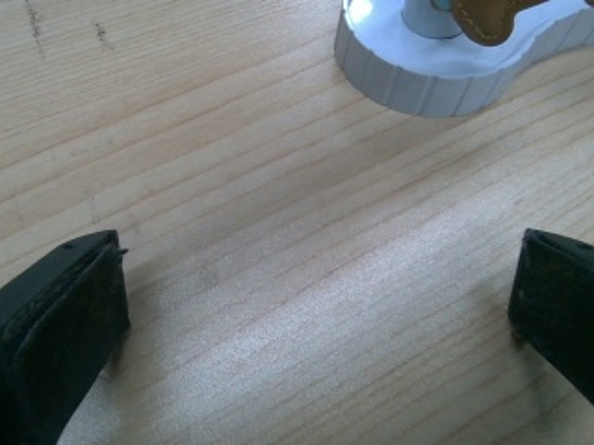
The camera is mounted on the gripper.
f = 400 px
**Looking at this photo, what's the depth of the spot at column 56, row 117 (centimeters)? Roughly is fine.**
12 cm.

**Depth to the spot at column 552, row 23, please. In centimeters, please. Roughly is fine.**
13 cm.

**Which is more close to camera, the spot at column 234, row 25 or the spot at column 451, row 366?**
The spot at column 451, row 366.

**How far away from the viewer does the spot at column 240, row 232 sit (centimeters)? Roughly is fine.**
11 cm.

